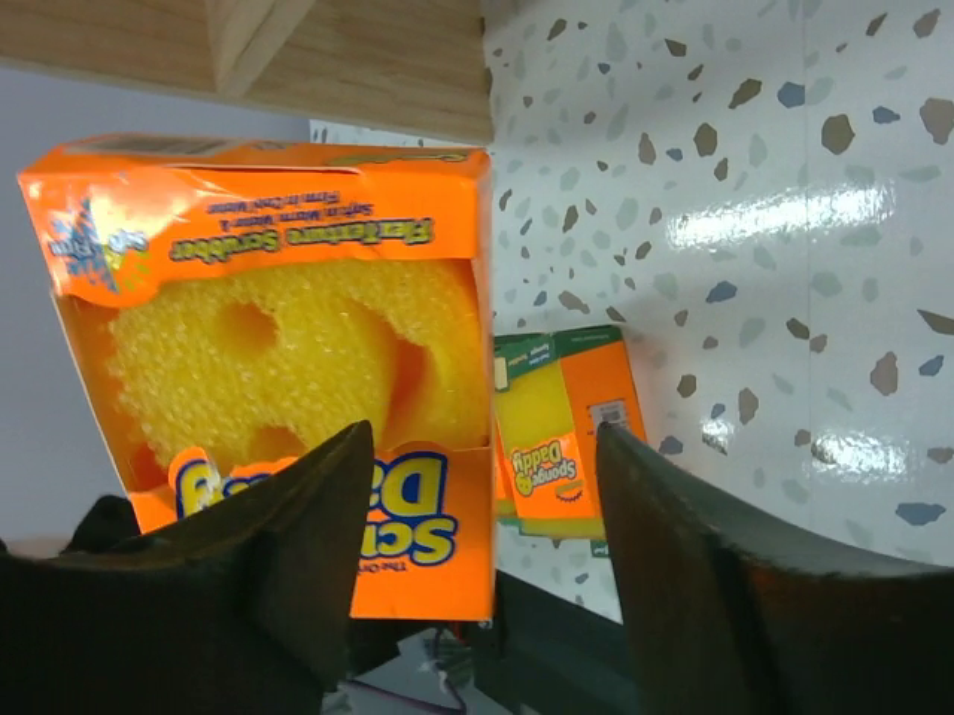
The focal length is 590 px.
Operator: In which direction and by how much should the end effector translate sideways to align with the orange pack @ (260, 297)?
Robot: left by 5.3 centimeters
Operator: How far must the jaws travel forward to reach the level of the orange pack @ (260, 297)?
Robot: 2.0 centimeters
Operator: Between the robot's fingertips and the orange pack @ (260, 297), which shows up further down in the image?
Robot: the robot's fingertips
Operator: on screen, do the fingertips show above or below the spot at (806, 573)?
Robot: above
